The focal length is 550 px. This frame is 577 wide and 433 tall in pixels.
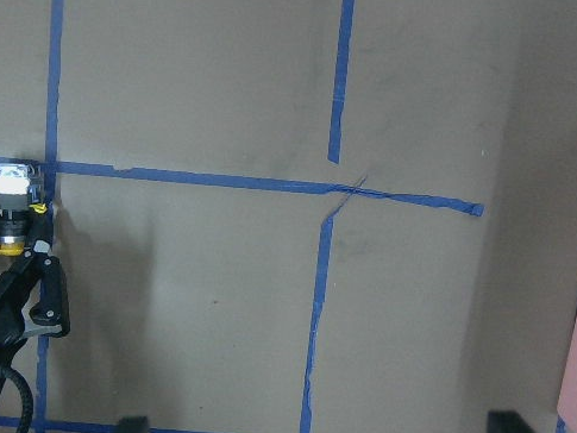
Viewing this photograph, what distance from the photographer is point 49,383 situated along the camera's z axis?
491mm

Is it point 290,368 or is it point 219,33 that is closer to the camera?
point 219,33

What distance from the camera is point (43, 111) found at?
0.465m

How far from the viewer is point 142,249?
0.480m

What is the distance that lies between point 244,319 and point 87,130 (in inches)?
8.38

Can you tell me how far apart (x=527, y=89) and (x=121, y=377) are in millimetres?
434

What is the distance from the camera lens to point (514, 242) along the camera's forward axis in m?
0.489

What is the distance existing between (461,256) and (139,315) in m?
0.289

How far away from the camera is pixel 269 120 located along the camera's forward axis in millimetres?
471

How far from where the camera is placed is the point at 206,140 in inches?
18.57

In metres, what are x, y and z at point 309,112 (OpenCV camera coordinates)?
(0.018, -0.088, 0.472)

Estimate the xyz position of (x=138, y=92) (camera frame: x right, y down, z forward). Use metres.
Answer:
(-0.127, -0.105, 0.465)

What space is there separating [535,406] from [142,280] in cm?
37.5

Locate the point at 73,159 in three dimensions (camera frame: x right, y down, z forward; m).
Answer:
(-0.185, -0.049, 0.470)

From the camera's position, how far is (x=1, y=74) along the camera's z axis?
46.1cm

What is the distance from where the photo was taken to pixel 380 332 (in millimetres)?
494

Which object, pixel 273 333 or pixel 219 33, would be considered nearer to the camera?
pixel 219 33

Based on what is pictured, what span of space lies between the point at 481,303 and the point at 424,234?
82 mm

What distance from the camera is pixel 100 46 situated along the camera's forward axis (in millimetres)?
460

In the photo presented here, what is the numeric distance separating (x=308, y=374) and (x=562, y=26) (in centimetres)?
36.8
